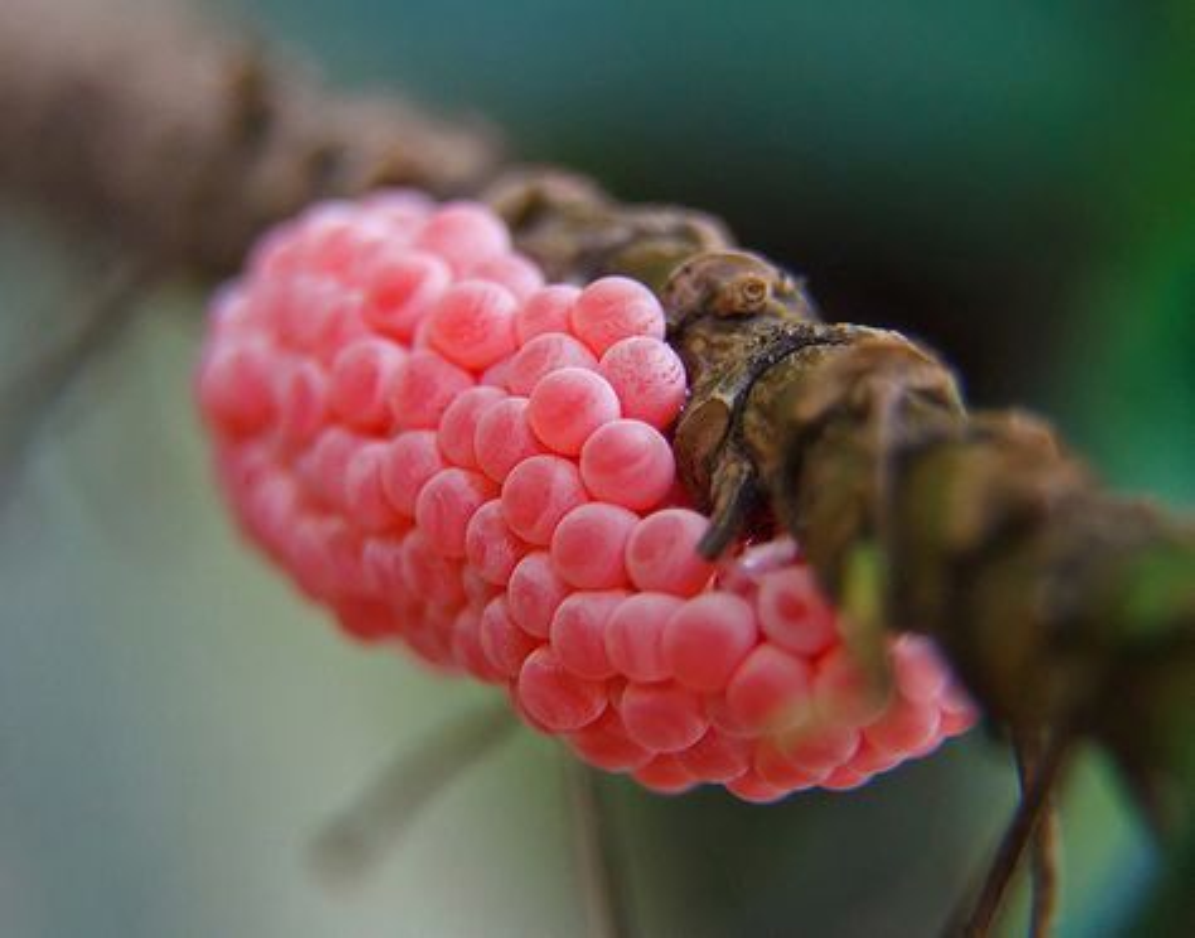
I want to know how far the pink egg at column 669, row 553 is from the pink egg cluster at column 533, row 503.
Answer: 0.5 centimeters
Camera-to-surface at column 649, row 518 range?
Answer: 6.6 centimeters
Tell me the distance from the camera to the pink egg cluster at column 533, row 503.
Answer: 6.7 centimeters
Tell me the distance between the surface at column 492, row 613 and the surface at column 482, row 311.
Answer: 1.1 centimeters
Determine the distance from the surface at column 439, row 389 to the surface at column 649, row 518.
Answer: 1.1 centimeters
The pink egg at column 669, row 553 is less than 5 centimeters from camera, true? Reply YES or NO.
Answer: NO
